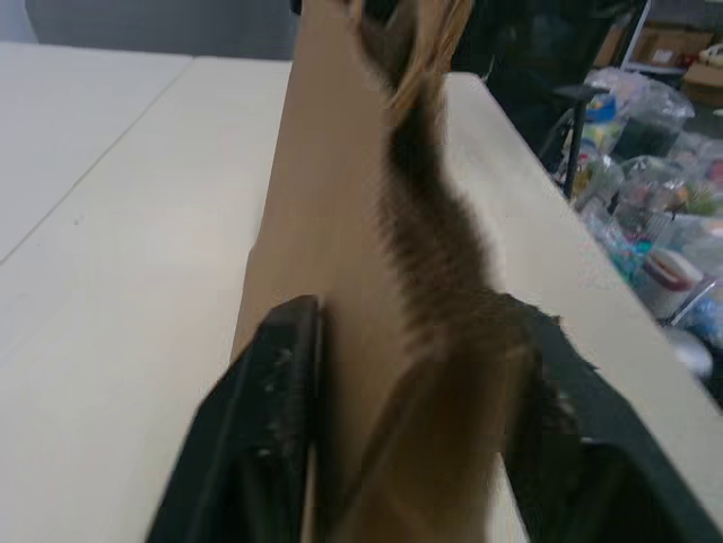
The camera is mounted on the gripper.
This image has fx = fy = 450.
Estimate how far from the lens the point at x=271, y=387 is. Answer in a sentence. The z-distance from the camera to the point at x=271, y=387 is 2.5 inches.
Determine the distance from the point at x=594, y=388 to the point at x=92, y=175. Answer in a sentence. The straight-line distance between the point at x=594, y=388 and the point at x=92, y=175 is 15.0 inches.
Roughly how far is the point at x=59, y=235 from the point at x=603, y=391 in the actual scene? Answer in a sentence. A straight line from the point at x=59, y=235 to the point at x=603, y=391 would be 12.7 inches long.
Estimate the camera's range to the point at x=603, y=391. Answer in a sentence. The camera's distance to the point at x=603, y=391 comes out to 2.6 inches.
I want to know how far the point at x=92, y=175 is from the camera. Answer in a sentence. The distance between the lens and the point at x=92, y=175 is 13.5 inches.
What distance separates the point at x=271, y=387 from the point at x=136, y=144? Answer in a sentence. The point at x=271, y=387 and the point at x=136, y=144 are 15.6 inches apart.
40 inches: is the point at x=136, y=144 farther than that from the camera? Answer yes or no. no
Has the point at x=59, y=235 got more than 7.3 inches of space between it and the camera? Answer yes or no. yes
